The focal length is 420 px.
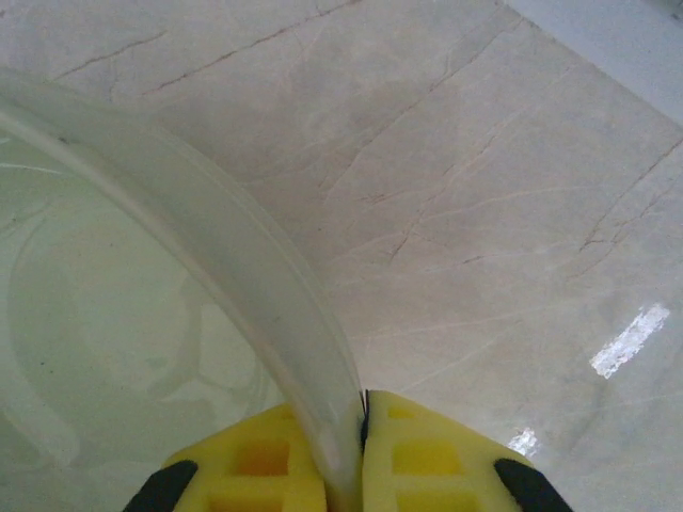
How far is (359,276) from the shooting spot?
125 mm

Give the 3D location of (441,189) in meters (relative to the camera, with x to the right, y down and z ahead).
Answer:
(0.029, -0.019, 0.115)

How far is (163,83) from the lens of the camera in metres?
0.117

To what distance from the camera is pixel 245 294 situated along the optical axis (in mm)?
59

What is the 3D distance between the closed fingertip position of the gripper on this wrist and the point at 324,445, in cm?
3.1

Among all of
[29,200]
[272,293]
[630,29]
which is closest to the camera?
[272,293]

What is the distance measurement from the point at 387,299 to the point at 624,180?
70 millimetres

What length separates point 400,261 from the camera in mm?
122

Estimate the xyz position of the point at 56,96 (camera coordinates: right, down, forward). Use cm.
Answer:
(-7.5, -4.3, 11.1)

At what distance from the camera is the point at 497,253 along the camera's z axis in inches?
4.63

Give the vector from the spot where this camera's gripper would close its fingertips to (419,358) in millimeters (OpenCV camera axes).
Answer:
(24, -3, 38)

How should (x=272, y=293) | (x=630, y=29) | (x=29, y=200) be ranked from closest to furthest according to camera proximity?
(x=272, y=293)
(x=630, y=29)
(x=29, y=200)

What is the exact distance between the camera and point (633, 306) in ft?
0.384

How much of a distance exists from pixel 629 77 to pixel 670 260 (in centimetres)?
5.0

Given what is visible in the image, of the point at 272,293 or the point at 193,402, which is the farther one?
the point at 193,402

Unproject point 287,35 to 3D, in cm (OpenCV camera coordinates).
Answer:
(-1.3, -5.8, 10.9)

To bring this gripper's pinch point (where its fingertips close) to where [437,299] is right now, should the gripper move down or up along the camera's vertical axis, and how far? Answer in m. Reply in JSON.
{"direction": "up", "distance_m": 0.023}

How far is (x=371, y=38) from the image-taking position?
0.106 meters

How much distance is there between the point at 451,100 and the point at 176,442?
141mm

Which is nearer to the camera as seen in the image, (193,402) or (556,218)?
(556,218)

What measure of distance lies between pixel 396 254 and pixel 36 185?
10.7cm

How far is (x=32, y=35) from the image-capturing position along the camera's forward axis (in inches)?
4.63

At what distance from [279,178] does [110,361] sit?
8.7 cm

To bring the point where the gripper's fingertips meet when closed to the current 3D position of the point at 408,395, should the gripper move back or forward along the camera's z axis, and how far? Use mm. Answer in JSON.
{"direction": "forward", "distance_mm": 42}

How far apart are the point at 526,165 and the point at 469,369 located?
6.3 cm

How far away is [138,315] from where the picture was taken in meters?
0.136

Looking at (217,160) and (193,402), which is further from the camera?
(193,402)
